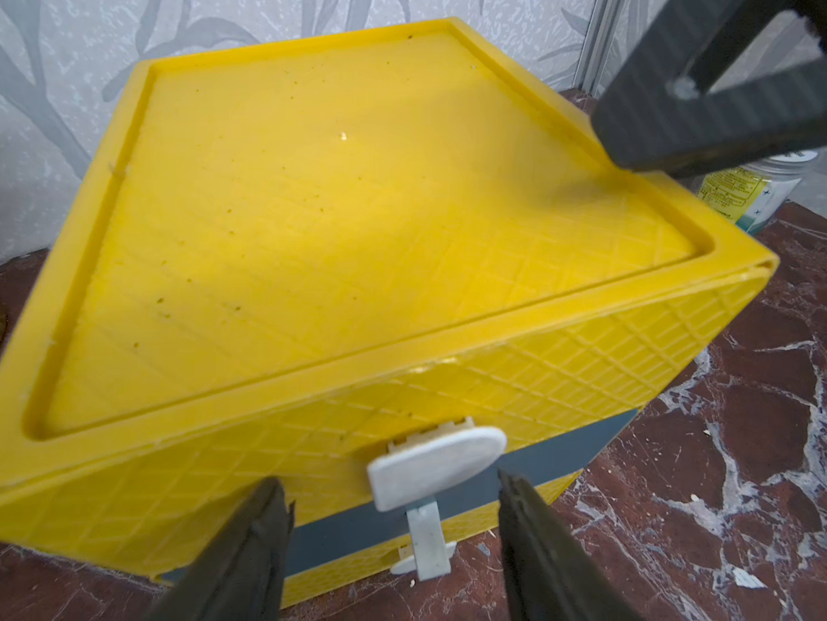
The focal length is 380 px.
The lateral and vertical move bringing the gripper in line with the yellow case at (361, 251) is 1 centimetre to the left and 5 centimetres up.
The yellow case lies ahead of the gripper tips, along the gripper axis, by 4 centimetres.
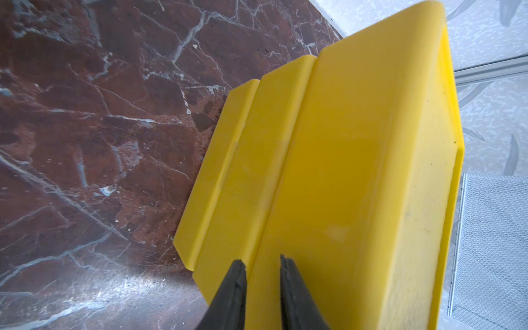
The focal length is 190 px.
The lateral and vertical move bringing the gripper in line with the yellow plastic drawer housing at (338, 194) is 4 centimetres to the right and 3 centimetres up.
